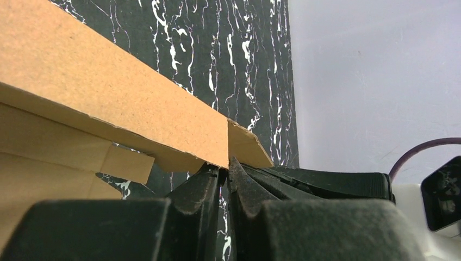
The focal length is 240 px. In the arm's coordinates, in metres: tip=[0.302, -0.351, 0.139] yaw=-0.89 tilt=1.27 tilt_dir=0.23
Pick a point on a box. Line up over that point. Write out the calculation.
Box: at (85, 98)
Spot straight below the gripper: (116, 162)
Gap right in the picture ≈ -0.090 m
Gap up in the picture ≈ 0.016 m
Picture right, in the arm's axes = (cos(yaw), sin(yaw)) = (cos(-0.89), sin(-0.89)) = (0.629, -0.777)
Picture up, in the arm's axes = (-sin(yaw), cos(yaw)) = (0.777, 0.629)
Move = gap right · picture right + gap up · picture up = -0.090 · (0.629, -0.777) + 0.016 · (0.777, 0.629) = (-0.044, 0.080) m
Goal = tip + move = (0.302, -0.351) + (-0.044, 0.080) = (0.258, -0.271) m
Distance to move = √((-0.044)² + 0.080²) = 0.091 m
Lined up already (within 0.02 m)? 0.091 ≥ 0.02, so no
